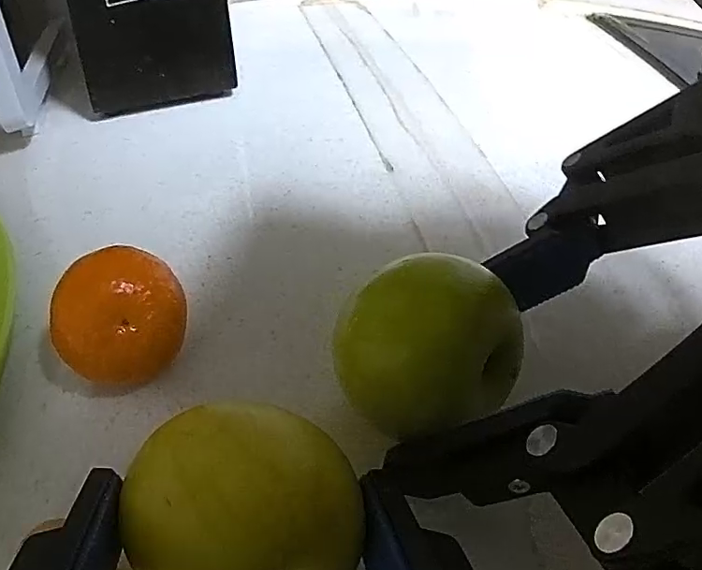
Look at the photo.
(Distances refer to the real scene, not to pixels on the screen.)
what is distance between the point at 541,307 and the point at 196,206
roughly 14.1 cm

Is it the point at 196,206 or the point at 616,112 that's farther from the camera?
the point at 616,112

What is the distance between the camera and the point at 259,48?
roughly 35.1 cm

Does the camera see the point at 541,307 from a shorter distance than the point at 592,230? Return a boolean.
false

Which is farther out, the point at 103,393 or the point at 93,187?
the point at 93,187

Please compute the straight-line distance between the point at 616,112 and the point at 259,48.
roughly 22.7 cm

